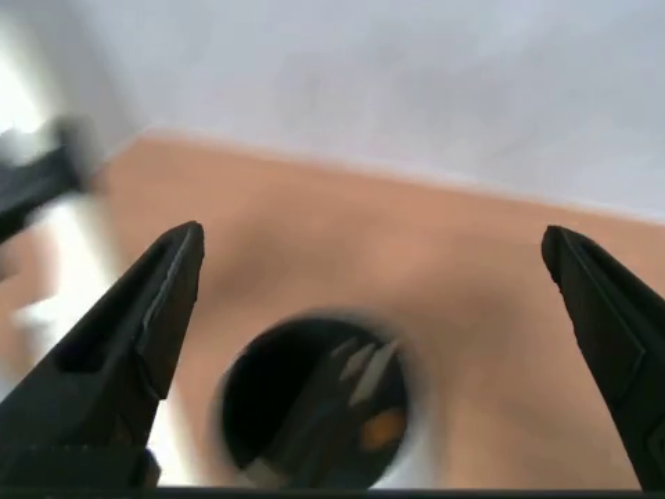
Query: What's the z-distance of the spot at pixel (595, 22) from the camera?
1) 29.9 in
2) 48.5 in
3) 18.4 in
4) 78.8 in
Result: 3
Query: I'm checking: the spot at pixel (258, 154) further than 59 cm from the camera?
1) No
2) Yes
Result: 2
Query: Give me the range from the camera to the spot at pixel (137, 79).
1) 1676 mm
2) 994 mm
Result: 2
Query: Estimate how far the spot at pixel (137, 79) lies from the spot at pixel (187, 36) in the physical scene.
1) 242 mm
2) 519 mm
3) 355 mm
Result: 1
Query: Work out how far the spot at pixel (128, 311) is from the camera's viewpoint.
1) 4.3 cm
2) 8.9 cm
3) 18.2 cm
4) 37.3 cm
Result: 2
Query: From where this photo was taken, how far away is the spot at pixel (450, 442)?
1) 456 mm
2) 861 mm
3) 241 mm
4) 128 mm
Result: 1
